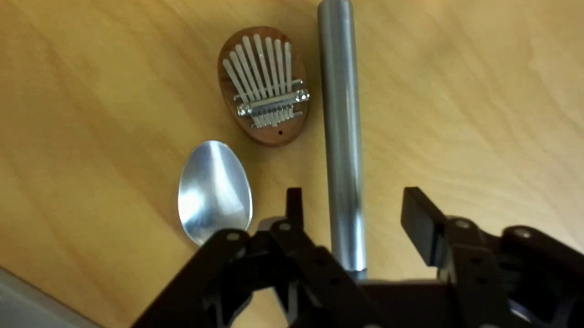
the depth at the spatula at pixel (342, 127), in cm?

Depth: 18.0 centimeters.

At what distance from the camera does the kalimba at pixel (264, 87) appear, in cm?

Approximately 19.6 centimeters.

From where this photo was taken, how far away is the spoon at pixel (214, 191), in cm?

19.1 centimeters or so.

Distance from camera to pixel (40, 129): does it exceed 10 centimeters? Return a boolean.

True

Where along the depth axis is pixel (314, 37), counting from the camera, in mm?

It's about 214 millimeters away.

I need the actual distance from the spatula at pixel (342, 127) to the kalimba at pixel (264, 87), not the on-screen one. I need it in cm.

I'd say 5.3 centimeters.

